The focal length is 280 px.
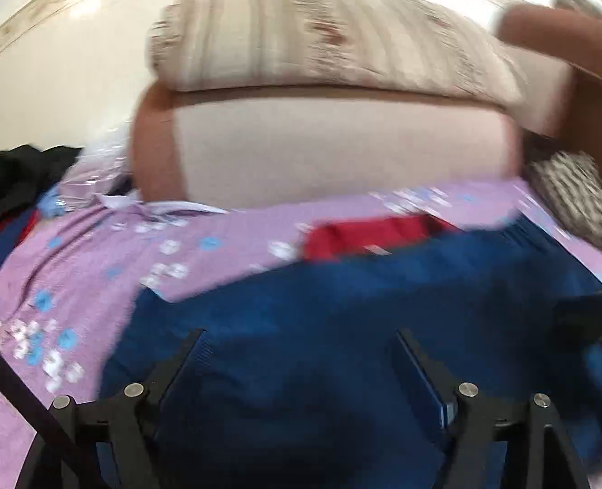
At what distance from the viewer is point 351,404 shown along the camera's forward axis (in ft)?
0.500

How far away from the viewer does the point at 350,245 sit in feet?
0.951

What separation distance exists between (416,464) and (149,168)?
0.464 m

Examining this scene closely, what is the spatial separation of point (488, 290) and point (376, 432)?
16.9 cm

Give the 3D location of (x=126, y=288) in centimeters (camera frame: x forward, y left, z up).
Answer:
(26.2, 19.2, -4.7)

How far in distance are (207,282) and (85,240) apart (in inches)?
8.00

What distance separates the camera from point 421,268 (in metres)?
0.247

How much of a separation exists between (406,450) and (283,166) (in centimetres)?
37.9

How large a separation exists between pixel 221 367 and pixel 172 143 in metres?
0.326

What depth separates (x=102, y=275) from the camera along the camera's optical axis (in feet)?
0.886

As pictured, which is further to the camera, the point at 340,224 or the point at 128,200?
the point at 128,200

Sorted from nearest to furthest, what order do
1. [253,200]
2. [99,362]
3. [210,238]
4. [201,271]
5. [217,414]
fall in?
[217,414] → [99,362] → [201,271] → [210,238] → [253,200]

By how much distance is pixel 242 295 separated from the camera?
243mm

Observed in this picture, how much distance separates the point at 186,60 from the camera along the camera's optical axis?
296 millimetres

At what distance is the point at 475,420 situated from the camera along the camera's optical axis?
0.049 metres

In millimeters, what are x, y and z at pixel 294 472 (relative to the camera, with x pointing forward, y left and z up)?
(103, 4, -112)

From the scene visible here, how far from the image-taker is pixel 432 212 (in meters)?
0.374

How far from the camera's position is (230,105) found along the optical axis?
0.355m

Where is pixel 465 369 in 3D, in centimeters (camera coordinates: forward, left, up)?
(15.9, -11.7, -8.7)

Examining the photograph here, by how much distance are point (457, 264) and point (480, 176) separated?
1.190ft

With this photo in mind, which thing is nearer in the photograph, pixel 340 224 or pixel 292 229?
pixel 340 224

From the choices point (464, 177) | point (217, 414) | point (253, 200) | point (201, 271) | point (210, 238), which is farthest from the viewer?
point (464, 177)

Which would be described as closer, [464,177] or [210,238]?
[210,238]
